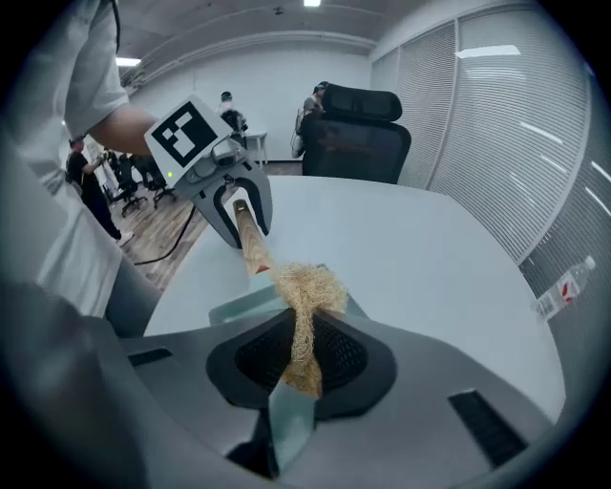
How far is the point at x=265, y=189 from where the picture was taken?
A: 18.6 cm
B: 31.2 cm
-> A
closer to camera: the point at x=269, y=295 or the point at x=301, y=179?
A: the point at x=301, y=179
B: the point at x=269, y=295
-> B
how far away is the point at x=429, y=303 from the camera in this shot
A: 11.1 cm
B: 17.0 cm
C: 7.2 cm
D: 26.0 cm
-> B
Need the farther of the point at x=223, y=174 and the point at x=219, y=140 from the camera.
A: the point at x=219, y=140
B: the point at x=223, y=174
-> B
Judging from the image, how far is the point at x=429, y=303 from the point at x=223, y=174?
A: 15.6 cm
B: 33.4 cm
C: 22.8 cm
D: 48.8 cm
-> B
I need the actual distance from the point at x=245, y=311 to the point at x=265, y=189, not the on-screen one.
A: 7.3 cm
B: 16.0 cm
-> B
